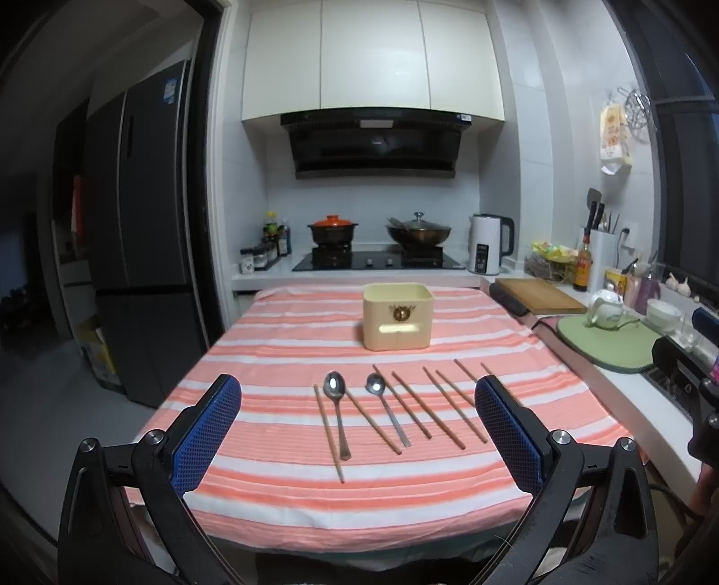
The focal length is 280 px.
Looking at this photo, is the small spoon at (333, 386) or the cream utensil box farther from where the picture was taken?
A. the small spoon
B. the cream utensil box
B
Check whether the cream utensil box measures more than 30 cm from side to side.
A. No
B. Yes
A
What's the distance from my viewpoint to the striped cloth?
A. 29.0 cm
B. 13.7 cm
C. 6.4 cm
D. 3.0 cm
A
